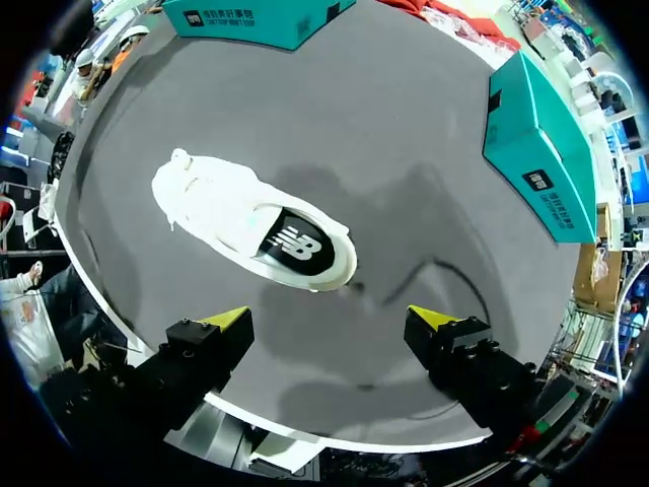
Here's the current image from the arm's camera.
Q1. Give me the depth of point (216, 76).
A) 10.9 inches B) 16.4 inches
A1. A)

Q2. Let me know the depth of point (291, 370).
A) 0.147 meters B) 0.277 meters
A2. B)

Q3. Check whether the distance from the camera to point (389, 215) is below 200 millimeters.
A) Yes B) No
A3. B)

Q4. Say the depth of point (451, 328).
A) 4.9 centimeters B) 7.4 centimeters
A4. B)

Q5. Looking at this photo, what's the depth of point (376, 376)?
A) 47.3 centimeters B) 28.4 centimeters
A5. B)

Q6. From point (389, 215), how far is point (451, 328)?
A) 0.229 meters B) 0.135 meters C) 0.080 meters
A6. A)

